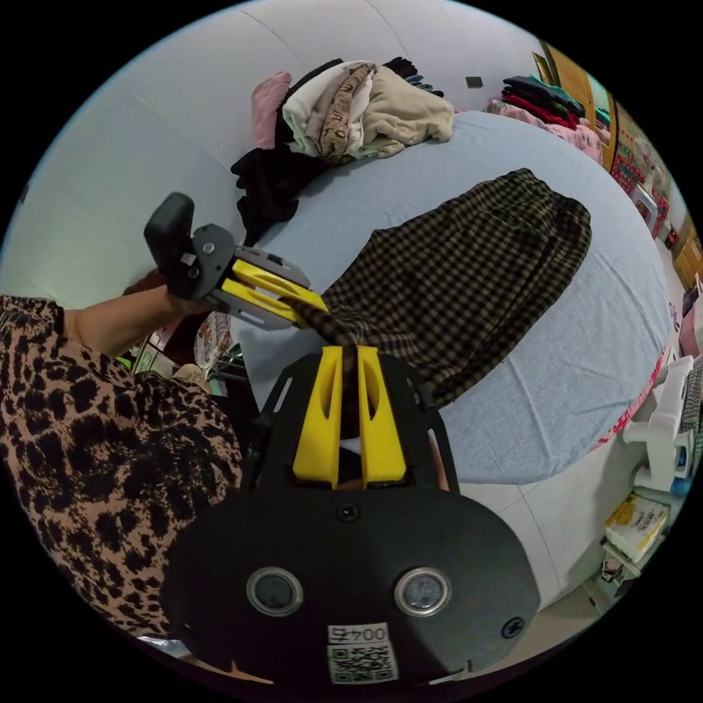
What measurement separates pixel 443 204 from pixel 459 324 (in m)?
0.235

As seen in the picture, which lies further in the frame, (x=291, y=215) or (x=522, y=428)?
(x=291, y=215)

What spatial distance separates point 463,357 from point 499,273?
0.142m

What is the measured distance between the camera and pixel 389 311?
0.292 m

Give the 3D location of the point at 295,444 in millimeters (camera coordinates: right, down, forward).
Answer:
(-20, 31, 67)

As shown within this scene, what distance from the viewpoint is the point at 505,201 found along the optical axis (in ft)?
0.784

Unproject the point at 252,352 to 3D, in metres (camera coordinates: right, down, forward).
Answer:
(-0.222, -0.010, 0.423)

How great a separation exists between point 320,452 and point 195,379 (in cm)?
130.9

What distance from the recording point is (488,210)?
0.248 metres

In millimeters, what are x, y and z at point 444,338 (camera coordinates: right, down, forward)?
(124, -25, 254)

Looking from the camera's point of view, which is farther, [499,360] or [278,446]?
[499,360]

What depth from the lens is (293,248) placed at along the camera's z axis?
1.496 feet

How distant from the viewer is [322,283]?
379 millimetres

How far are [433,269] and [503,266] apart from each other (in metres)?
0.109

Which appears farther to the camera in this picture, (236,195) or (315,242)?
(236,195)

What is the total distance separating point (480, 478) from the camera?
7.82 inches

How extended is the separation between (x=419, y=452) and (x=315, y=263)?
0.425 m

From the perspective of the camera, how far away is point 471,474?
0.671ft

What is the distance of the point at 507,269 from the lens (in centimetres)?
22.9

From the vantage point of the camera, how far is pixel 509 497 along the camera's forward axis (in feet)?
0.575

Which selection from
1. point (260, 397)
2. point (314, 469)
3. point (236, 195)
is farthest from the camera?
point (236, 195)

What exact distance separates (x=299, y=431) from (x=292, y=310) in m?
0.144

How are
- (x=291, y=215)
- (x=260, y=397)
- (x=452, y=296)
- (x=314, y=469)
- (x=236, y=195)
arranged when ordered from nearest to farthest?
(x=314, y=469) < (x=452, y=296) < (x=260, y=397) < (x=291, y=215) < (x=236, y=195)
